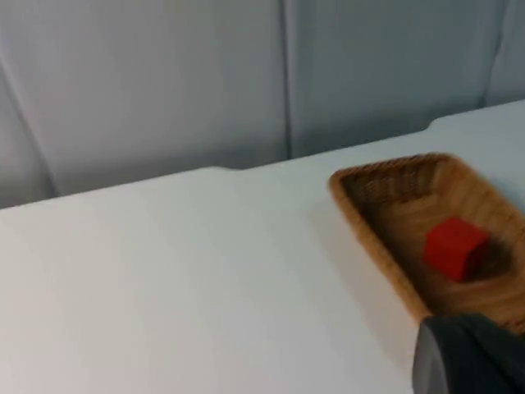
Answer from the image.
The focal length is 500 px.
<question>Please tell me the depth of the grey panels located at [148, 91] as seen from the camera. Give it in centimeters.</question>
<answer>About 77.4 cm</answer>
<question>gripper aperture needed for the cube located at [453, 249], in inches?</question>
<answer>About 2.7 in</answer>
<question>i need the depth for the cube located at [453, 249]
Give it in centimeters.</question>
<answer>About 57.9 cm</answer>
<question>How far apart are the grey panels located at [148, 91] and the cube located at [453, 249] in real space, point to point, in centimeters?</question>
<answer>About 49.3 cm</answer>
